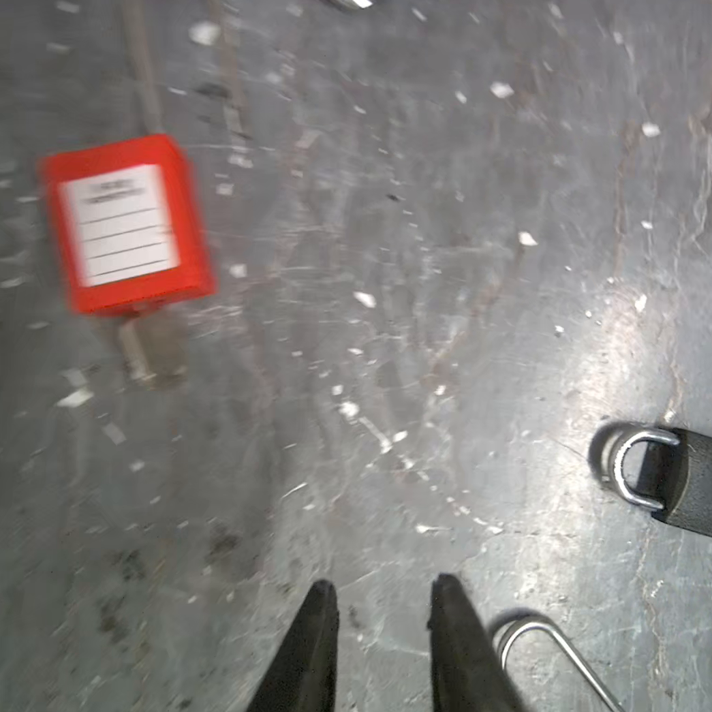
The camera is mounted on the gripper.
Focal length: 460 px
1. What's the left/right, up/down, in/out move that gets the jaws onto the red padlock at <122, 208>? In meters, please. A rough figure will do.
left by 0.08; up by 0.06; forward by 0.08
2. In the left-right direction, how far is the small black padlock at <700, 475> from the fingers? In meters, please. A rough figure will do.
right by 0.11
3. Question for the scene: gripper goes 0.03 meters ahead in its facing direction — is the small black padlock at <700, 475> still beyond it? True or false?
true
